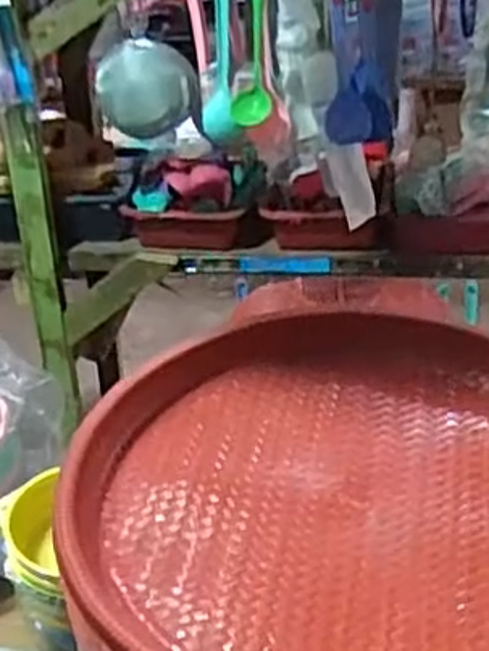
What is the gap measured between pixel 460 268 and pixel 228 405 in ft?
3.670

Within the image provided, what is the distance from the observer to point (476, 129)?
1567 millimetres

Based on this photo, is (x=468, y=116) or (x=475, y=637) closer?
(x=475, y=637)

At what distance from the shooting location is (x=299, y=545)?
604 millimetres

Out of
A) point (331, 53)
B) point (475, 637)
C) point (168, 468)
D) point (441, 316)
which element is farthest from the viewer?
point (331, 53)

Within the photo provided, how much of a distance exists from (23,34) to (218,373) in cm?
105.0

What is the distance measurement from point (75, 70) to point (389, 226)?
71.8 cm

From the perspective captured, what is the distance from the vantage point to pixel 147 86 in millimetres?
1603

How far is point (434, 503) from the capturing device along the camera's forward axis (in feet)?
2.036

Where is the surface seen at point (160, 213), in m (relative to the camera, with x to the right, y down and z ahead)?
(-0.153, -0.201, 1.764)

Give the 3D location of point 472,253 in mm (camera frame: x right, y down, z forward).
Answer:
(424, -131, 1737)

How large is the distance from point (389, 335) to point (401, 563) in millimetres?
236

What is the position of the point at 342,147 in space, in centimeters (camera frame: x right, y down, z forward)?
(16.5, -29.1, 159.0)

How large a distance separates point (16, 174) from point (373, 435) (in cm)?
119.5

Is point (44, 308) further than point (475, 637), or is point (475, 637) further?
point (44, 308)

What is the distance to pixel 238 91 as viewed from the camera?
1.587 m

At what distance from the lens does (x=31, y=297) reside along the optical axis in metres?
1.845

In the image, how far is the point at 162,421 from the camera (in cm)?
71.5

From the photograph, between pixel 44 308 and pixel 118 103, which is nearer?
pixel 118 103

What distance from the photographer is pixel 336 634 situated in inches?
21.02

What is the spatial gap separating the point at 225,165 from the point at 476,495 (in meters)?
1.346

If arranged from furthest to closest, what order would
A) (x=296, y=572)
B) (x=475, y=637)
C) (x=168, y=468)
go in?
(x=168, y=468) > (x=296, y=572) > (x=475, y=637)

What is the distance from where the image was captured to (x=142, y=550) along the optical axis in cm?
60.4
